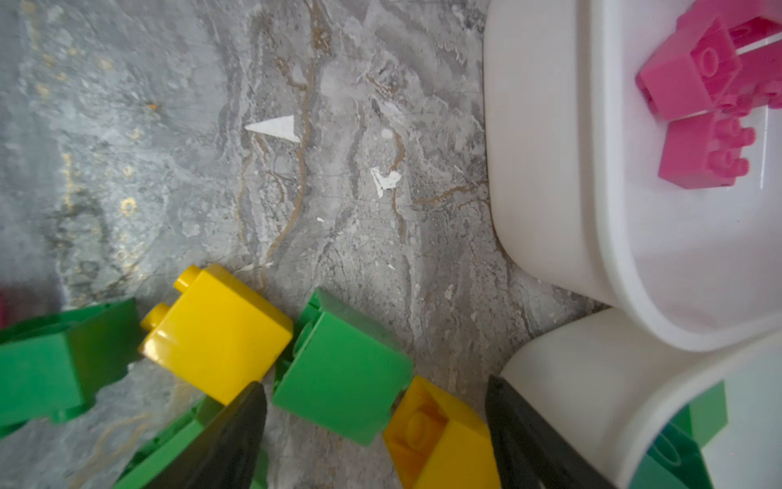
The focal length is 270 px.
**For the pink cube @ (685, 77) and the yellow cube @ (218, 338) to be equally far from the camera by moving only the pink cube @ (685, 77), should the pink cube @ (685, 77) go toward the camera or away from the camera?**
toward the camera

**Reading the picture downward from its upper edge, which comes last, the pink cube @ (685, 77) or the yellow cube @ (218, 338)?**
the yellow cube

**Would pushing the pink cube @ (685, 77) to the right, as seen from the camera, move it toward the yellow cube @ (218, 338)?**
no

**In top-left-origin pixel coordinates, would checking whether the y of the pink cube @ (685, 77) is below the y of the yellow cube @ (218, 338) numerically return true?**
yes

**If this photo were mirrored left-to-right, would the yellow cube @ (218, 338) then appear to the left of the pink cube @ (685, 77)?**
no

